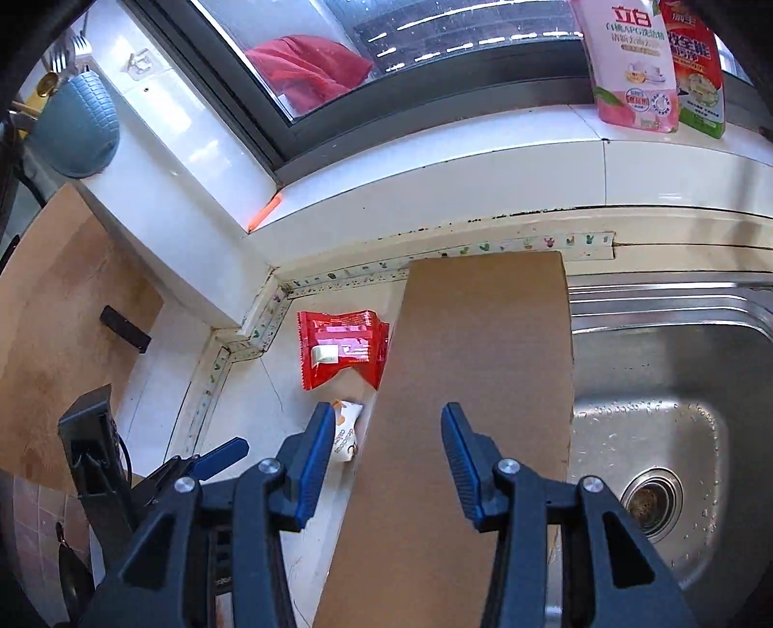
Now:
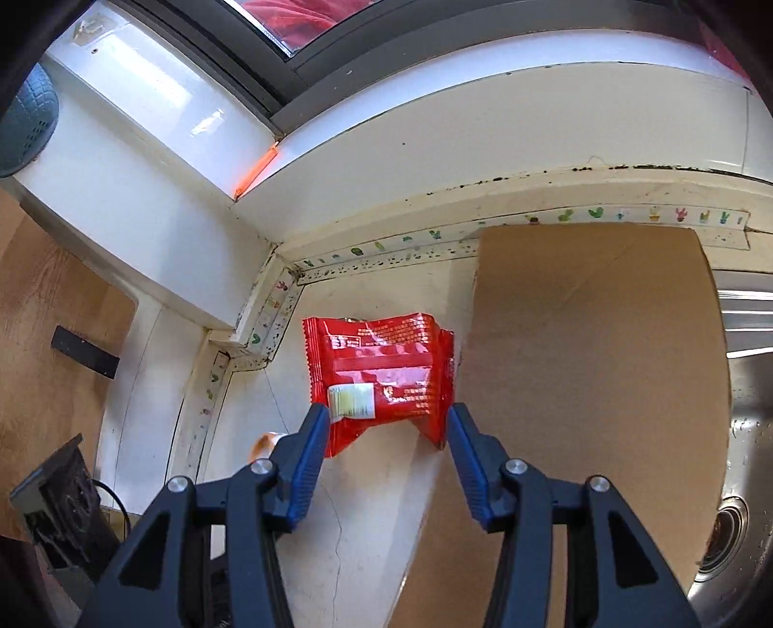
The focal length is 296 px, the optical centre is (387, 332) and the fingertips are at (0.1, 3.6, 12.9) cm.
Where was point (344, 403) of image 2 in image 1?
[320, 355]
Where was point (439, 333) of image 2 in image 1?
[379, 323]
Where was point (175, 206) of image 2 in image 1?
[204, 229]
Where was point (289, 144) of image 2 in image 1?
[289, 194]
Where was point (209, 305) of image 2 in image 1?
[223, 306]
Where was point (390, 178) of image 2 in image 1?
[355, 228]
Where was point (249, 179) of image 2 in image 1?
[259, 219]
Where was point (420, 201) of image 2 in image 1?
[374, 243]
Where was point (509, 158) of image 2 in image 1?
[427, 216]
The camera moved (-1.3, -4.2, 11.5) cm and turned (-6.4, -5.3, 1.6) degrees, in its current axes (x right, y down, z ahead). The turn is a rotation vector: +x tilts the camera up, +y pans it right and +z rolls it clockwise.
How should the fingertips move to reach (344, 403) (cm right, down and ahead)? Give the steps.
Match in image 1: (320, 355)
Lens distortion: small
Without the rotation = (320, 355) rotated by (6.4, 5.3, -1.6) degrees = (349, 323)
Shift in y = 323 - 403 = -80 px
Pixels from centre = 323 - 332 = -9 px
Depth = (focal length · move down - pixels from centre · move ahead) / shift = (296 · (-4.2) - (-9) · 11.5) / (-80) = (-1243.2 - (-103.5)) / (-80) = -1139.7 / (-80) = 14.2 cm
Right of the camera = (x - centre x) · depth / focal length = (344 - 387) · 14.2 / 296 = -2.1 cm
Down from the camera = (y - centre y) · depth / focal length = (403 - 332) · 14.2 / 296 = 3.4 cm
Offset = (right, down, depth) - fingertips = (-2.1, 3.4, 14.2) - (0.1, 3.6, 12.9) = (-2.2, -0.2, 1.3) cm
Would the fingertips close on that exact spot? maybe
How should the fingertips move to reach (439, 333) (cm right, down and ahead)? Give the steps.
Match in image 1: (379, 323)
Lens distortion: small
Without the rotation = (379, 323) rotated by (6.4, 5.3, -1.6) degrees = (406, 289)
Shift in y = 289 - 333 = -44 px
Pixels from centre = 289 - 332 = -43 px
Depth = (focal length · move down - pixels from centre · move ahead) / shift = (296 · (-4.2) - (-43) · 11.5) / (-44) = (-1243.2 - (-494.5)) / (-44) = -748.7 / (-44) = 17.0 cm
Right of the camera = (x - centre x) · depth / focal length = (439 - 387) · 17.0 / 296 = 3.0 cm
Down from the camera = (y - centre y) · depth / focal length = (333 - 332) · 17.0 / 296 = 0.1 cm
Offset = (right, down, depth) - fingertips = (3.0, 0.1, 17.0) - (0.1, 3.6, 12.9) = (2.9, -3.5, 4.1) cm
Would the fingertips close on that exact spot? no
